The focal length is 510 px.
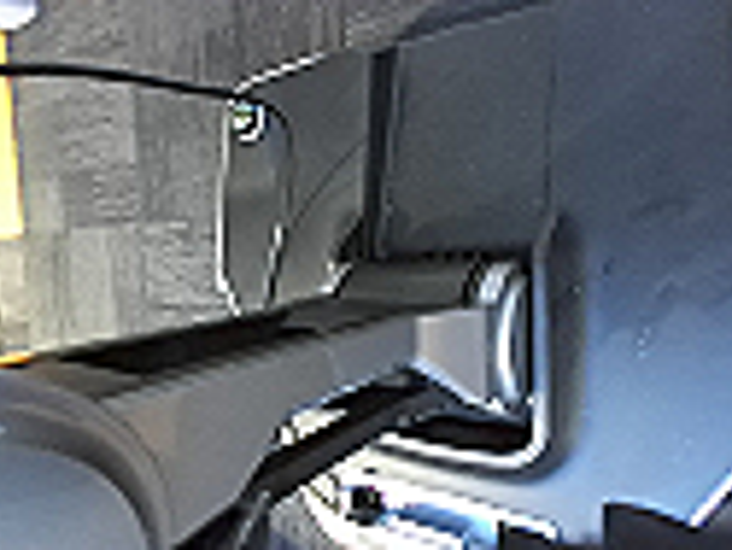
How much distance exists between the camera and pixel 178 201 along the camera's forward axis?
1147mm

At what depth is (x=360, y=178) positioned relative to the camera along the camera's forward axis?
567 mm

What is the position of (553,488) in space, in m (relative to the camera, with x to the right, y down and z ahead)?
(0.162, 0.185, 0.444)

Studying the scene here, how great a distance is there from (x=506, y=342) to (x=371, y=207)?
0.240 m

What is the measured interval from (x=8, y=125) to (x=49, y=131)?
0.764ft

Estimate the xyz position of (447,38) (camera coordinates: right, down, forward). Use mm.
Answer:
(90, -261, 567)

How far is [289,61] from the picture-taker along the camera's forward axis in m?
0.952

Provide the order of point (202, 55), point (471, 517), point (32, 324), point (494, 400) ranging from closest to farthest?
point (494, 400), point (471, 517), point (202, 55), point (32, 324)

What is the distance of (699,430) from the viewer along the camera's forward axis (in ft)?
1.277

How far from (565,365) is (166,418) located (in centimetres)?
35.3

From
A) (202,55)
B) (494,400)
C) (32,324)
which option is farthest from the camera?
(32,324)

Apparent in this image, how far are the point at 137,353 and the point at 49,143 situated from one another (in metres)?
1.417

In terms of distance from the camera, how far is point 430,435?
50.3 centimetres

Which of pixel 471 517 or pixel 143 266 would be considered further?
pixel 143 266

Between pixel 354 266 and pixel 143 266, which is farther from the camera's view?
pixel 143 266

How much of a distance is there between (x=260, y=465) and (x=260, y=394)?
44 millimetres

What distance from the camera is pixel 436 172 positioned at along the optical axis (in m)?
0.550

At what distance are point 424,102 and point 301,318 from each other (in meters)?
0.324

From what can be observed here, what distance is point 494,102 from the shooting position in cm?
52.6

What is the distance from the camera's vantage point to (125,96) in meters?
1.210

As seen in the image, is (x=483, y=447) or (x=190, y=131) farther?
(x=190, y=131)

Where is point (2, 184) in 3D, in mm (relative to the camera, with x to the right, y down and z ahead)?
(-1126, -282, 1560)

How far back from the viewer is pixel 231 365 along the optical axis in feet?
0.701
